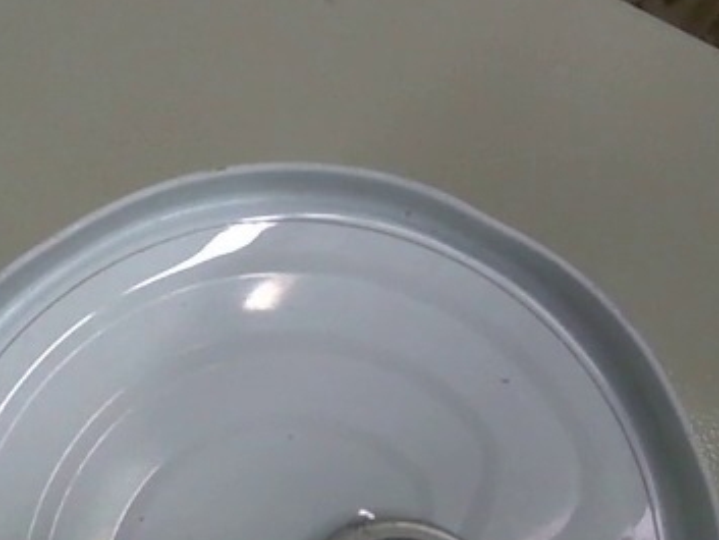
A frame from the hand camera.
<question>how far is it the spot at pixel (161,461) to the spot at pixel (626,84)
Measure in millimetres.</question>
<answer>144 millimetres.</answer>
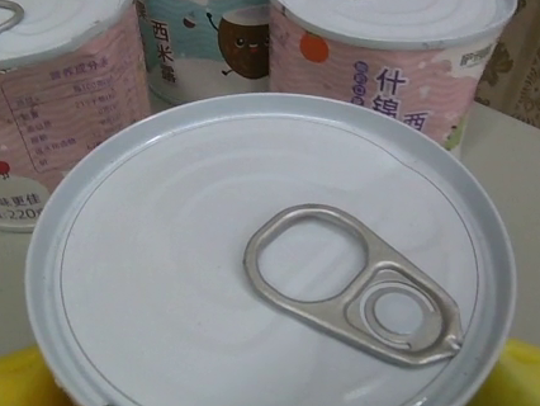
<question>how far is it the spot at pixel (332,301) to the spot at pixel (38,9)
Measure in millimetres.</question>
<answer>124 millimetres.</answer>
